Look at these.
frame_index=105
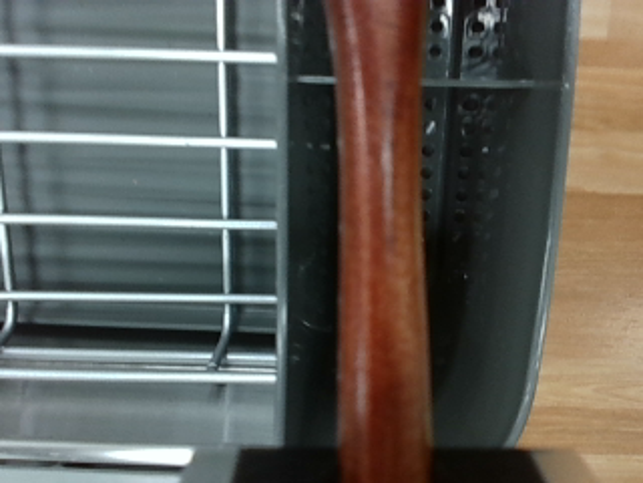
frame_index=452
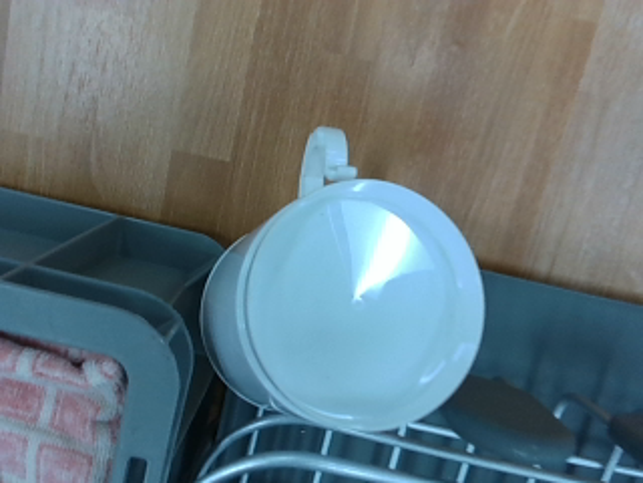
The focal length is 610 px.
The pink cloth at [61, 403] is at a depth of 208 mm.
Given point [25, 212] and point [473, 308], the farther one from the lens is point [25, 212].
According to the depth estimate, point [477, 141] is 285 mm from the camera.
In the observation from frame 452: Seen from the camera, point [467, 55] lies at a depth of 276 mm.
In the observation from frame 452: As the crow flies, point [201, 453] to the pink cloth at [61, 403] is 86 mm.
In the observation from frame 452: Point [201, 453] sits 276 mm from the camera.
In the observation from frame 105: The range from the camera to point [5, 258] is 237 mm.
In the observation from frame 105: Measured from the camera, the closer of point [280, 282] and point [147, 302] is point [280, 282].
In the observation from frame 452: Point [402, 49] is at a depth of 275 mm.
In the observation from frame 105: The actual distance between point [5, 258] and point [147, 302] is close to 55 mm.
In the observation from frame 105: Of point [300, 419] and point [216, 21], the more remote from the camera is point [216, 21].
